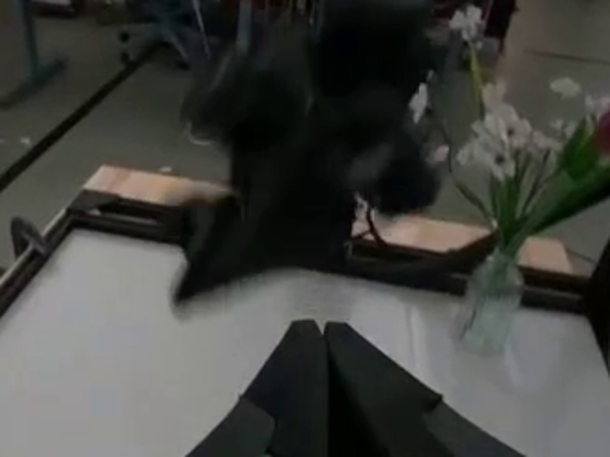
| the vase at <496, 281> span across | 6.1 centimetres |
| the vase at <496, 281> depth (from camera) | 70.0 centimetres |
